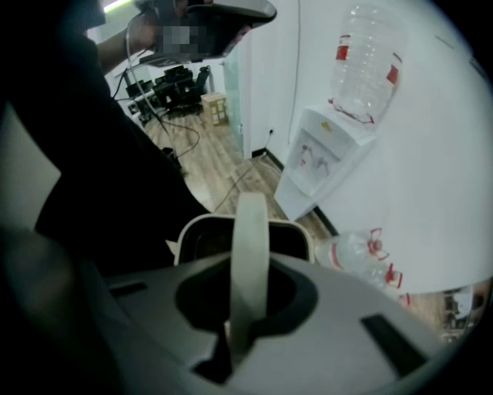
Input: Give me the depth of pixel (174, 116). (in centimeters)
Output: 238.7 cm
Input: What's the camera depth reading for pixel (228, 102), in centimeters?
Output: 129.1 cm
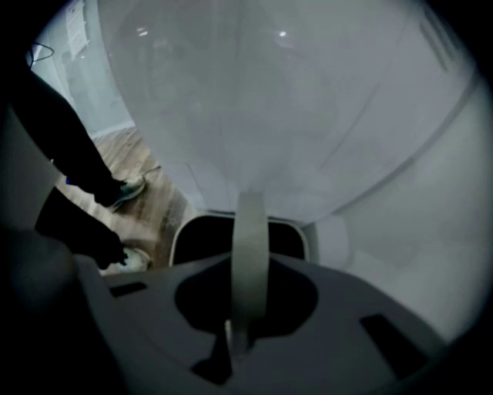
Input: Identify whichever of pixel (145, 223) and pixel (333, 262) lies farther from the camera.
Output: pixel (145, 223)
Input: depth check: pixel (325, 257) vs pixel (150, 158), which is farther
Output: pixel (150, 158)
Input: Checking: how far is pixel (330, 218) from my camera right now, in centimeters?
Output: 21.7 cm
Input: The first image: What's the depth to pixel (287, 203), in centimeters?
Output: 91.7 cm
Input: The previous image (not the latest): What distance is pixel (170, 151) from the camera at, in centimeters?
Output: 119.4 cm
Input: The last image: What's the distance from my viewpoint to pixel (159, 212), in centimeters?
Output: 46.0 cm
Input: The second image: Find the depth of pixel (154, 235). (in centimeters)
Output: 41.2 cm
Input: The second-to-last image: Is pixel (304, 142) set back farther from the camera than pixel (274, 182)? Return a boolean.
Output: false
